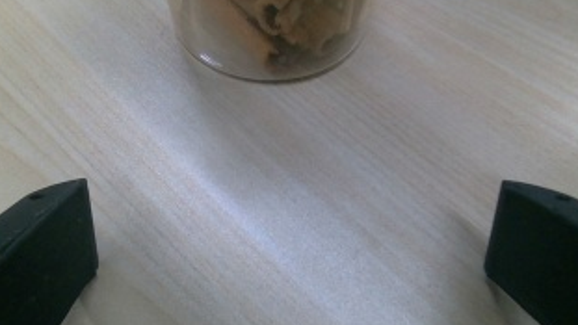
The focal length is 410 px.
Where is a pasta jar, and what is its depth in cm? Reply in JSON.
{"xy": [270, 2], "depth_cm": 9.9}
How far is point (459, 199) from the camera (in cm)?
10.4
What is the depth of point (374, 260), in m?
0.097
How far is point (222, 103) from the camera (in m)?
0.118
